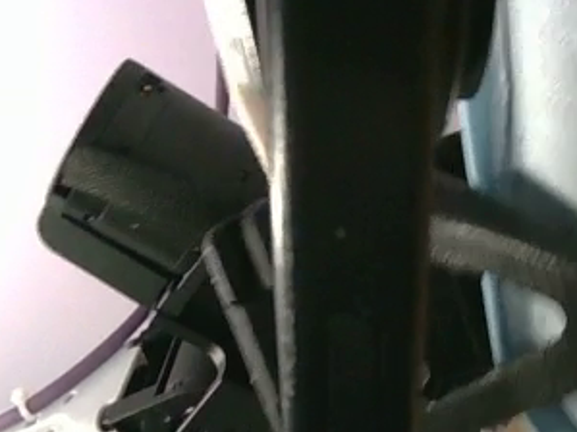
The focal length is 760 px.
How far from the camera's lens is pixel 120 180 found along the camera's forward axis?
241 millimetres

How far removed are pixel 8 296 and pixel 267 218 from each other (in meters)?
0.605

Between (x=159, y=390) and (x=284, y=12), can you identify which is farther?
(x=159, y=390)

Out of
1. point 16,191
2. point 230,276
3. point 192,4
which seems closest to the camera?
point 230,276

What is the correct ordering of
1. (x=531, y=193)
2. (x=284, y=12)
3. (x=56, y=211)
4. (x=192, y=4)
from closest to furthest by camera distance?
(x=284, y=12)
(x=531, y=193)
(x=56, y=211)
(x=192, y=4)

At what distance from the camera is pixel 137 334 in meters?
0.332

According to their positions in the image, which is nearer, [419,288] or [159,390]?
[419,288]

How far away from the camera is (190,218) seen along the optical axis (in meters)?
0.245

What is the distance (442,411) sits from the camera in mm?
151

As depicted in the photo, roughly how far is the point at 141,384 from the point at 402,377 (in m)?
0.278

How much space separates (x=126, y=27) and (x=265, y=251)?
495 mm

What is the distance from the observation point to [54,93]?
2.123ft

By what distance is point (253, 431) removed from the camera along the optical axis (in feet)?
0.926

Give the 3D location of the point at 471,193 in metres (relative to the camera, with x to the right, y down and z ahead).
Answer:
(0.036, -0.004, 0.145)

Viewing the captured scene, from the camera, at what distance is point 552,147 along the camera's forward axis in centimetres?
12.3

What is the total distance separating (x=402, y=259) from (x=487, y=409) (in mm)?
105

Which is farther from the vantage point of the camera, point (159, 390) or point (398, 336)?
point (159, 390)

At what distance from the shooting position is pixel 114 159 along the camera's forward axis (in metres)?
0.240

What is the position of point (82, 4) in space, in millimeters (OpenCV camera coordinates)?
(-160, -163, 621)

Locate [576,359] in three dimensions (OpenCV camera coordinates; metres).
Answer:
(0.047, 0.023, 0.118)

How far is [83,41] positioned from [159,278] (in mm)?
417

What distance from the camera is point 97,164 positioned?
24.0 cm

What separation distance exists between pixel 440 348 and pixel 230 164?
109 mm
